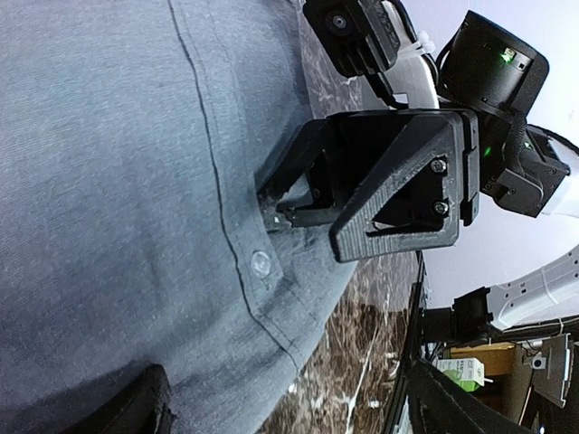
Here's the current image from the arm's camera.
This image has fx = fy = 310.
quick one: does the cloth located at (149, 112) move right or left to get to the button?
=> Right
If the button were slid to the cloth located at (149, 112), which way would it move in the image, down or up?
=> Up
